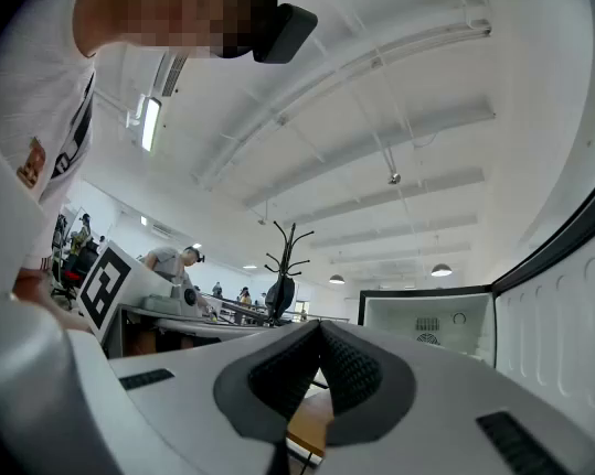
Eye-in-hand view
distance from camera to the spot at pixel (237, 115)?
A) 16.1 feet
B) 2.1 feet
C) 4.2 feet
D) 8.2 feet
D)
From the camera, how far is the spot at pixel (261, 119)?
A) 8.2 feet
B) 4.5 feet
A)
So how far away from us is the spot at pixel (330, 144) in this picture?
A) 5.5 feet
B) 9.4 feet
B)
